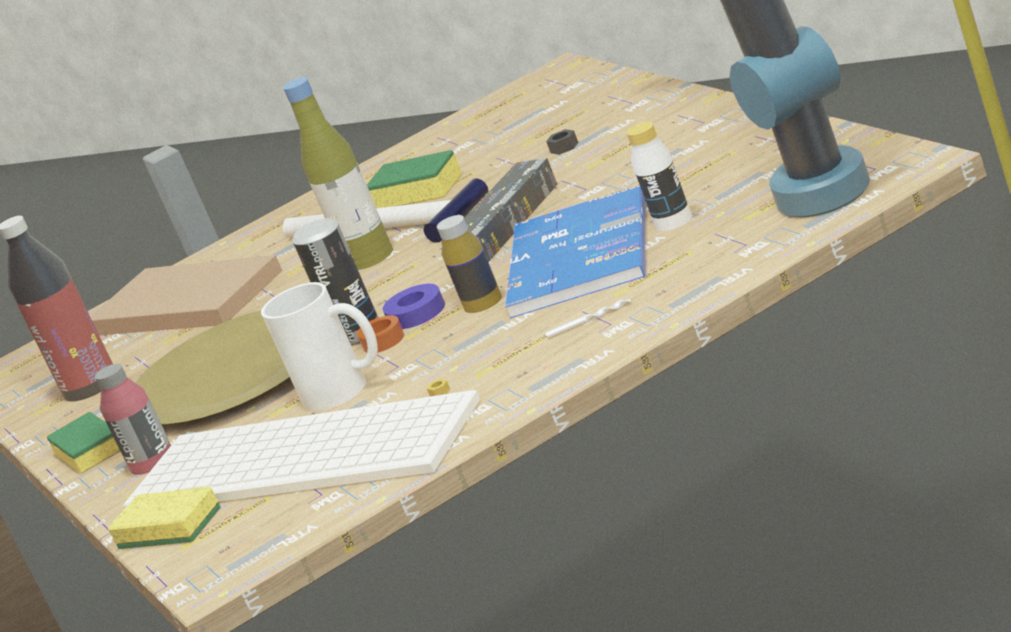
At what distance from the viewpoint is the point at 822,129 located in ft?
7.811

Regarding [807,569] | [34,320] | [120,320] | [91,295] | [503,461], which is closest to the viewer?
[503,461]

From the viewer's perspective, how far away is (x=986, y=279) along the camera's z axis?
13.067 feet

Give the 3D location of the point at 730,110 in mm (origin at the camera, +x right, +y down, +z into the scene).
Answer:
(266, -242, 2749)

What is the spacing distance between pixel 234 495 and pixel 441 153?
0.724 metres

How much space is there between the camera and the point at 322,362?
93.88 inches

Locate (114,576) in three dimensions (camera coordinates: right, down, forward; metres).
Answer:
(-0.703, 0.467, 4.174)

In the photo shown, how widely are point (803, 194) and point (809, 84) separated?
115 mm

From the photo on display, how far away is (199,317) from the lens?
2735 millimetres

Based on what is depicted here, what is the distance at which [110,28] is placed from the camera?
6.303 m

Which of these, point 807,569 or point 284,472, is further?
point 807,569

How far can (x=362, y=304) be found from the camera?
2.517 m

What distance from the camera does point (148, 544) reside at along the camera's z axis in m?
2.267

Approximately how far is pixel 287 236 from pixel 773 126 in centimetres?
75.7

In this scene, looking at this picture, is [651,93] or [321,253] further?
[651,93]

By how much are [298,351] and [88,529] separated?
0.278 m

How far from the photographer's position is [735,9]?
233.9 centimetres
